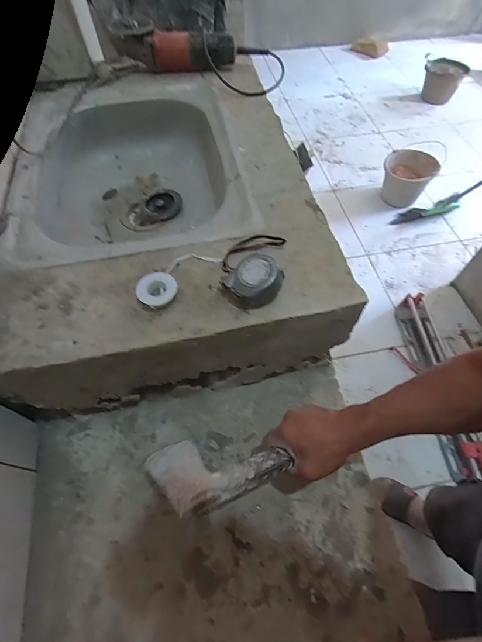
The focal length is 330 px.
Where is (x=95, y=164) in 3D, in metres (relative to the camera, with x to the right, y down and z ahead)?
(-0.345, -0.372, 0.788)

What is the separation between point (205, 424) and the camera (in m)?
0.534

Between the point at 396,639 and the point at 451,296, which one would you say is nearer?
the point at 396,639

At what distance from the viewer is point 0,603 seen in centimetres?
39.1

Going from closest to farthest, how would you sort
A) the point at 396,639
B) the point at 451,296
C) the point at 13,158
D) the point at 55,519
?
the point at 396,639
the point at 55,519
the point at 13,158
the point at 451,296

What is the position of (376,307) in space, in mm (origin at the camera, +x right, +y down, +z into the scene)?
(632, -64, 1554)

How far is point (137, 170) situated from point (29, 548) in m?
0.765

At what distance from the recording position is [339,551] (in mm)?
453

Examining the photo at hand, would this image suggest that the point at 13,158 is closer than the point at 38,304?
No

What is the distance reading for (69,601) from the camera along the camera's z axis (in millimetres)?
423

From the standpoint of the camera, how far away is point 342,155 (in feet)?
7.221

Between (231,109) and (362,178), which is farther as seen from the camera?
(362,178)

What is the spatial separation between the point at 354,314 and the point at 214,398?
260 mm

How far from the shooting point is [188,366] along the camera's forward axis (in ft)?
1.519

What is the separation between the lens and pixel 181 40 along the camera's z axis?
29.10 inches

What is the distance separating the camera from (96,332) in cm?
41.4

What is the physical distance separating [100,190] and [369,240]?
53.92 inches

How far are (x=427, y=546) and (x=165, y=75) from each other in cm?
147.9

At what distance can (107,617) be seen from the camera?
41.6 centimetres

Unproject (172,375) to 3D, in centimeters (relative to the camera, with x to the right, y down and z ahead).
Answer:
(-9.8, 7.8, 47.8)

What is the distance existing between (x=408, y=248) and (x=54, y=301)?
1728 millimetres

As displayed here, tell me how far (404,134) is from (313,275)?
2448 millimetres

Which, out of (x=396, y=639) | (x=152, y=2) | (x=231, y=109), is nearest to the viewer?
(x=396, y=639)
